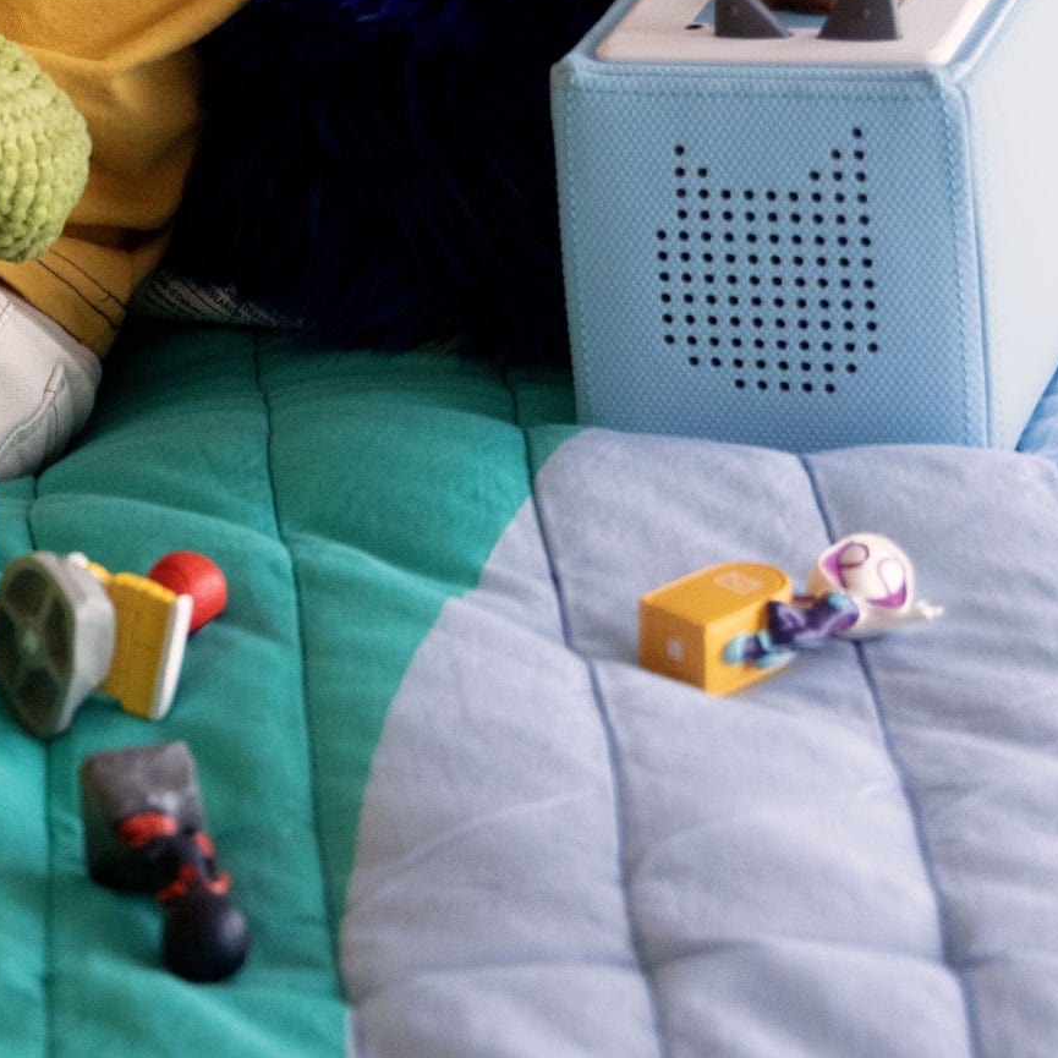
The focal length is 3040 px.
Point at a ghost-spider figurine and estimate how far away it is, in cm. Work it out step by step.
Position in the image: (838, 604)
Edge pixels: (727, 659), (911, 570)
Apparent span = sqrt((911 - 727)**2 + (659 - 570)**2) = 204 px
Physical span ~ 4.9 cm
Depth = focal length * physical span / apparent span = 3040 * 4.9 / 204 = 73.0 cm
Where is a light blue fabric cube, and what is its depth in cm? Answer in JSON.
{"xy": [824, 208], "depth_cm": 79.9}
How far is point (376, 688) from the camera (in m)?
0.718
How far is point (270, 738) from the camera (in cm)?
70.9
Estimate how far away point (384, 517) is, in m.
0.787
